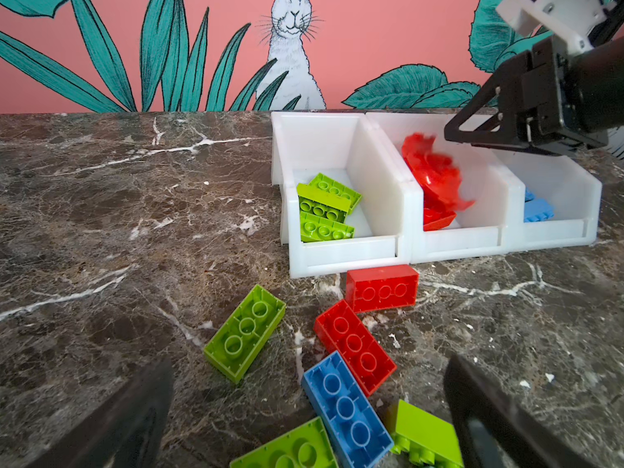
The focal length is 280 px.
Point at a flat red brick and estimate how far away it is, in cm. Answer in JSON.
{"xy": [438, 221], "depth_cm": 31.7}
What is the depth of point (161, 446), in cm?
18.5
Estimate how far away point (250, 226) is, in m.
0.32
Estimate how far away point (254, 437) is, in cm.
19.4
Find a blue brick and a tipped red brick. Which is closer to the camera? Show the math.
Blue brick: at (345, 405), depth ≈ 19.7 cm
Tipped red brick: at (382, 287), depth ≈ 25.4 cm
Depths: 19.7 < 25.4
Closer: blue brick
